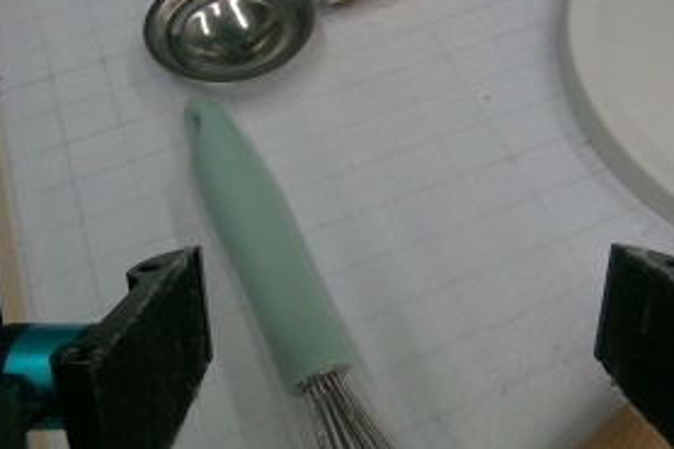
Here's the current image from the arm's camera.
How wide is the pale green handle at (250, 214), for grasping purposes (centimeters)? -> Maybe 2.7cm.
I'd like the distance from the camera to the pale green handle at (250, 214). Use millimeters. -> It's roughly 187mm from the lens.
